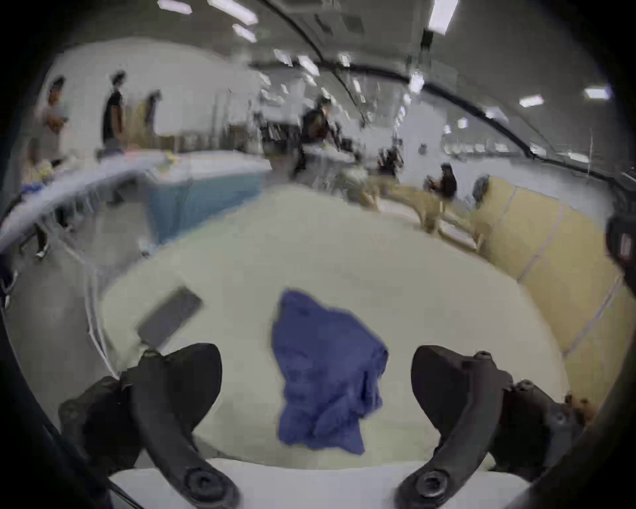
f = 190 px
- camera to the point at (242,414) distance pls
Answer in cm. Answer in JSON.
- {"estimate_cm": 19.8}
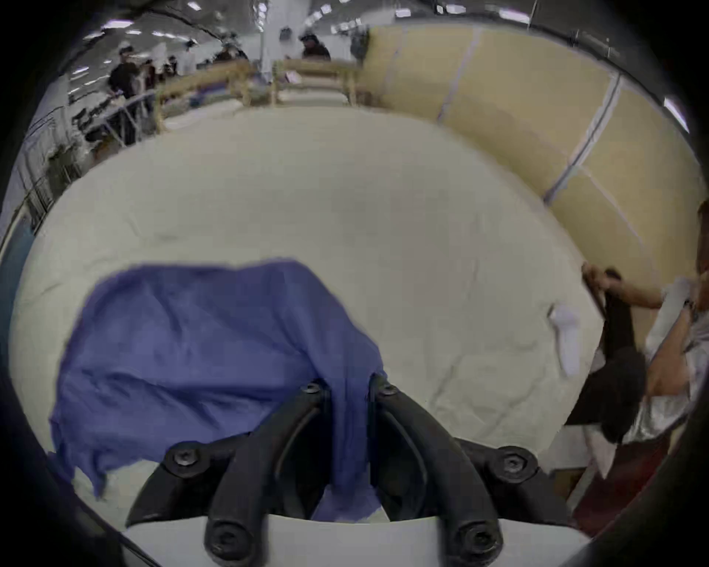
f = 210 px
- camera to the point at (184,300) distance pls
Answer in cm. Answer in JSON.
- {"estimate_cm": 14.4}
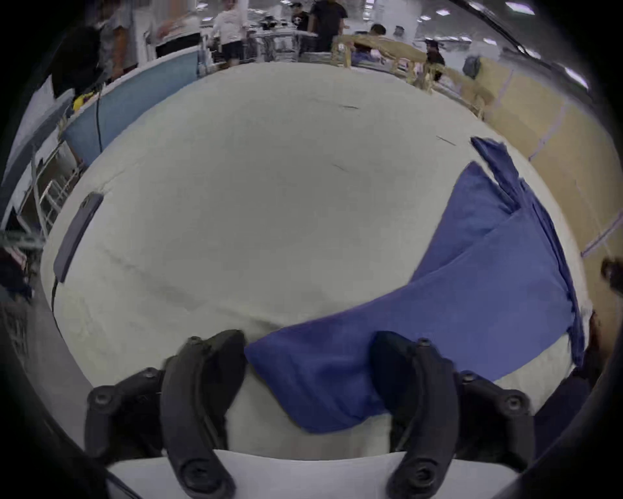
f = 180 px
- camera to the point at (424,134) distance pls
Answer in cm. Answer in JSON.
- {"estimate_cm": 22.5}
